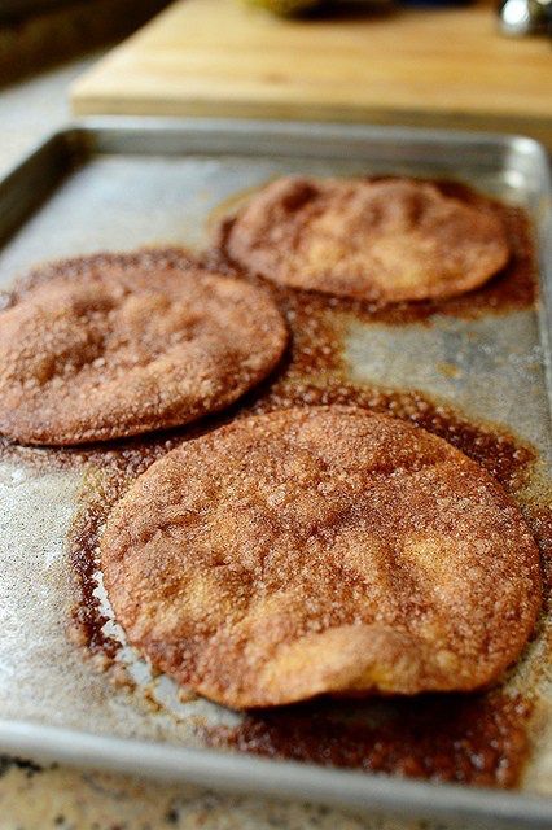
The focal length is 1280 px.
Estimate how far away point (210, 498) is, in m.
0.483
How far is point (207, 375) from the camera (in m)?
0.539
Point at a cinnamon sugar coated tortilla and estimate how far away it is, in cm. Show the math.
Pixel: (319, 562)
Edges: (101, 554), (537, 569)
Span in pixels = sqrt((537 - 101)^2 + (569 - 554)^2) = 436 px
Actual span ≈ 15.5 cm
Distance = focal length * actual span / span in pixels = 1280 * 15.5 / 436 = 45.5 cm
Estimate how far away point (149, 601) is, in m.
0.444
